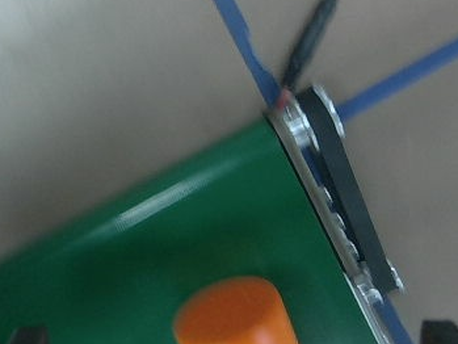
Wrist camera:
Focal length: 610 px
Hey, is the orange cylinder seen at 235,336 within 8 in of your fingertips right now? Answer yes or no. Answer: Yes.
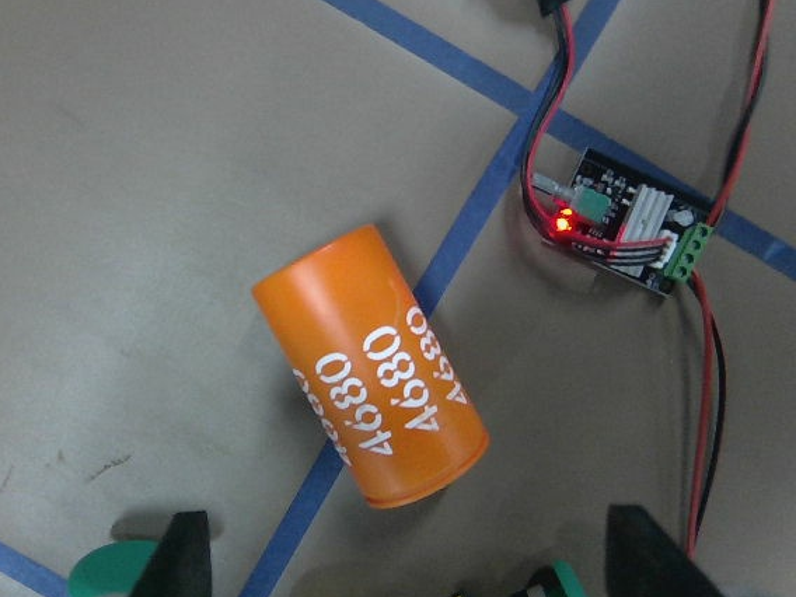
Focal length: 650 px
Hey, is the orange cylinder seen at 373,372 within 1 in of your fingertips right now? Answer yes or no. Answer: No.
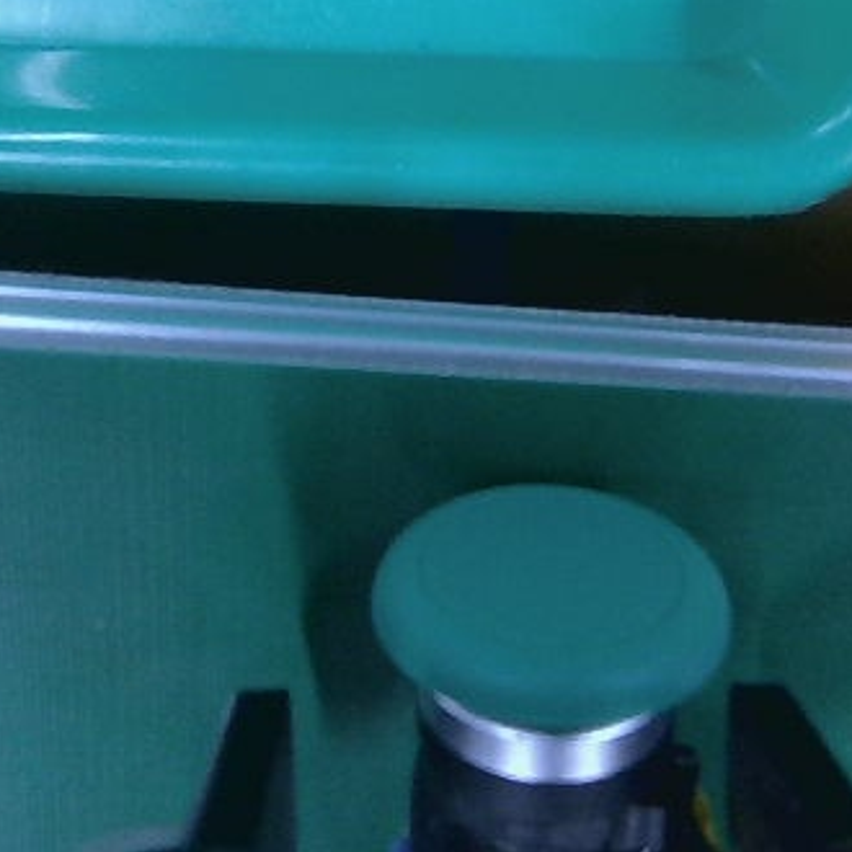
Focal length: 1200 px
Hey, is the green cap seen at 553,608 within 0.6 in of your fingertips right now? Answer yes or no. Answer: No.
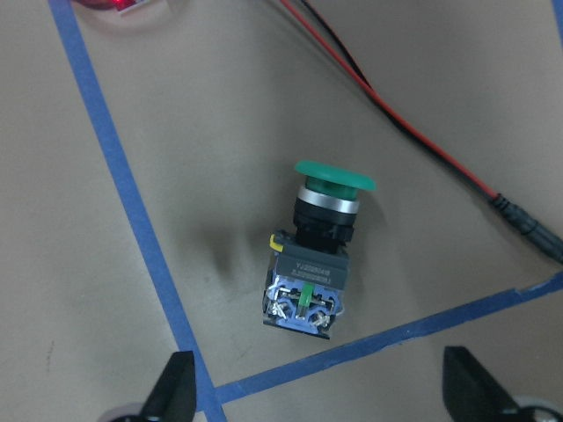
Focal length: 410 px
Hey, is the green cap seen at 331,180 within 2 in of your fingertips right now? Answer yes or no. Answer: No.
